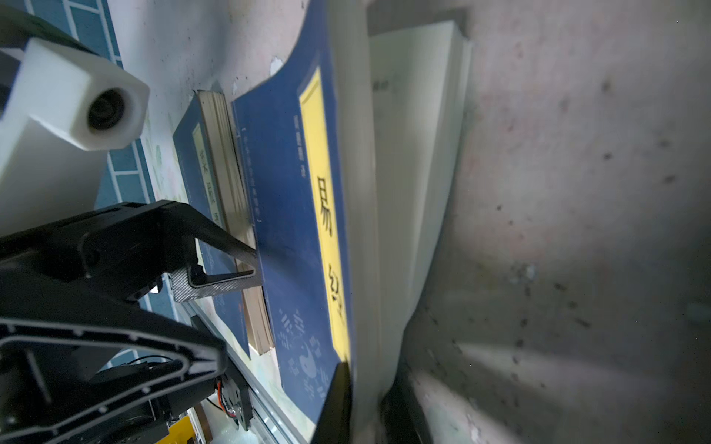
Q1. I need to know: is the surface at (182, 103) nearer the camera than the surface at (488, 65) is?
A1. No.

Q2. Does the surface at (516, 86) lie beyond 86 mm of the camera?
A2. No.

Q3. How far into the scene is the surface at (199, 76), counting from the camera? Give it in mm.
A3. 199 mm.

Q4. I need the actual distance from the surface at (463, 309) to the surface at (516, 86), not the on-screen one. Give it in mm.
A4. 62 mm.

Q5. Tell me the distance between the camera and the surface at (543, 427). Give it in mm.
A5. 74 mm.

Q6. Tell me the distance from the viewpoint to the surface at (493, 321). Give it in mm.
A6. 77 mm.

